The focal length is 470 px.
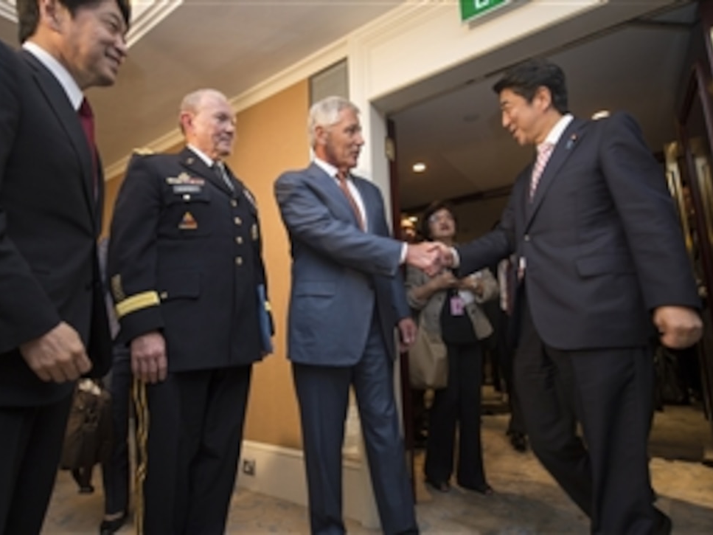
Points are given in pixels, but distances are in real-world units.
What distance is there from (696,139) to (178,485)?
2656 millimetres

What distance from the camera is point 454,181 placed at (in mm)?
5560

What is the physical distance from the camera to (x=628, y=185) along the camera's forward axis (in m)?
1.29

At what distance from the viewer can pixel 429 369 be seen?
7.59 ft

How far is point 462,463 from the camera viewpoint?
2380mm

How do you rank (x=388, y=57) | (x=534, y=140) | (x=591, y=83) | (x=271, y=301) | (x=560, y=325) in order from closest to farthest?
1. (x=560, y=325)
2. (x=534, y=140)
3. (x=388, y=57)
4. (x=271, y=301)
5. (x=591, y=83)

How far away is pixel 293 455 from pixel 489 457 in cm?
129

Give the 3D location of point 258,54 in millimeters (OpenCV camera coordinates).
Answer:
(-525, -1134, 2500)

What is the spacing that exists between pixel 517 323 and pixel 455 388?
0.90 m

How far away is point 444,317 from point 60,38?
2.01m

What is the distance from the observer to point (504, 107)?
1704mm

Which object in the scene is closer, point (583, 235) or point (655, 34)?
point (583, 235)

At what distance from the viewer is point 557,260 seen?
1418mm

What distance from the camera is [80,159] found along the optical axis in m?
0.81

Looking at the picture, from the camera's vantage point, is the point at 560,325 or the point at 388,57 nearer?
the point at 560,325

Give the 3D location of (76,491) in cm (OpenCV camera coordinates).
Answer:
(-147, 117, 243)

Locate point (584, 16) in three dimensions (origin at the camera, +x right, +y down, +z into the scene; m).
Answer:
(0.83, -0.92, 1.76)

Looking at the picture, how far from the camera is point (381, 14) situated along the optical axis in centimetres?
223

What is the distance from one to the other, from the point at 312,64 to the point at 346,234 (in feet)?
4.56

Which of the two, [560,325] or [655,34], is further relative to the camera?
[655,34]

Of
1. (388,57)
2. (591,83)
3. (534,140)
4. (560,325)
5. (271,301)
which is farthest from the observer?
(591,83)

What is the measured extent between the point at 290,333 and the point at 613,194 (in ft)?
3.55

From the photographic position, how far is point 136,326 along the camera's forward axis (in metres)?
1.22
